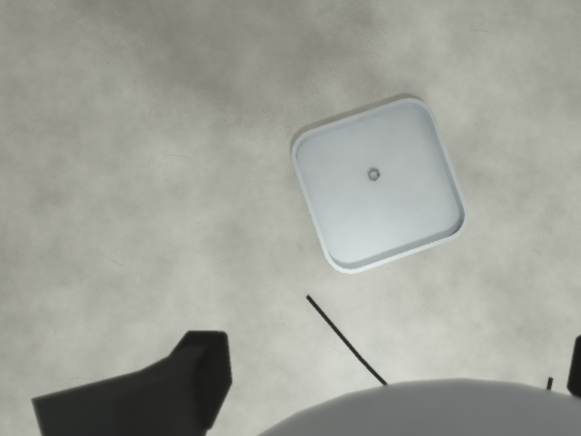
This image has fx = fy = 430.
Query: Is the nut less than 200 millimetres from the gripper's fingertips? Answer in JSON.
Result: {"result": false}
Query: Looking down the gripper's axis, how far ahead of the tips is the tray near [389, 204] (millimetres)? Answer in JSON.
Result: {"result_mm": 282}
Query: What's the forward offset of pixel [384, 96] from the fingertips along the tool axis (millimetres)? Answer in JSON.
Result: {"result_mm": 319}
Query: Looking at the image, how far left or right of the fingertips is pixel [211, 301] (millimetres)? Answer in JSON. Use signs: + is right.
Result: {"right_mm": -132}
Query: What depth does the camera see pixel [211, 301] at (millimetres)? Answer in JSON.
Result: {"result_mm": 371}
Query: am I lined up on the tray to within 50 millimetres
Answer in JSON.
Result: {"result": true}
